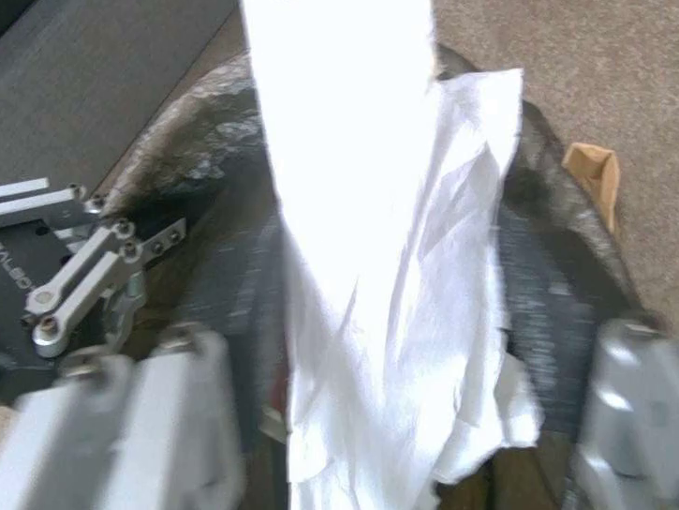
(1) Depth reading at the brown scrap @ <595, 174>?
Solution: Roughly 43.9 cm.
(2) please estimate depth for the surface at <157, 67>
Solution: Roughly 66.0 cm.
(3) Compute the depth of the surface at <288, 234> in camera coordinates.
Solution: Roughly 12.0 cm.
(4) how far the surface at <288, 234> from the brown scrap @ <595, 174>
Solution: Roughly 41.8 cm.
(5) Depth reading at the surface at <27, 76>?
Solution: Roughly 54.2 cm.
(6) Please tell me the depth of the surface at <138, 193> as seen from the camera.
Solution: Roughly 22.6 cm.
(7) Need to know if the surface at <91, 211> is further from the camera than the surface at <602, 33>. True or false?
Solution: False.
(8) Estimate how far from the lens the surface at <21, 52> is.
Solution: Roughly 53.5 cm.
